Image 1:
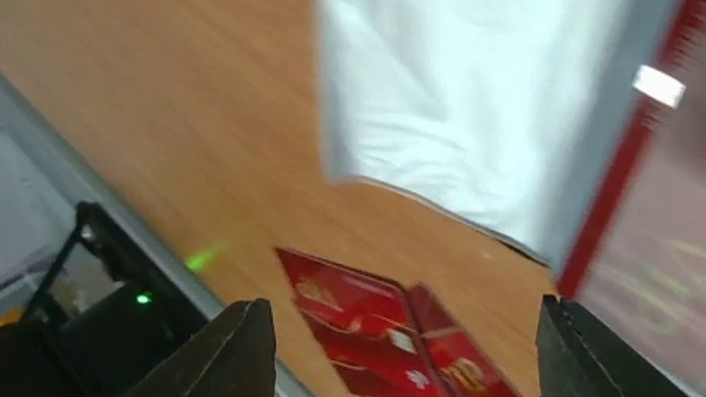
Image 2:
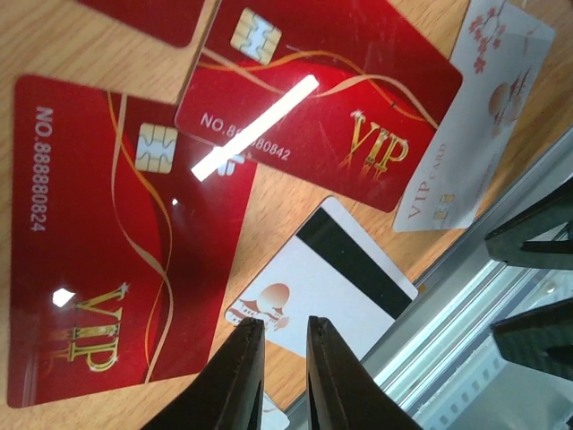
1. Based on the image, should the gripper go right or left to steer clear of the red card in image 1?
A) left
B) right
A
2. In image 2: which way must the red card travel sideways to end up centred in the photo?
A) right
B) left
A
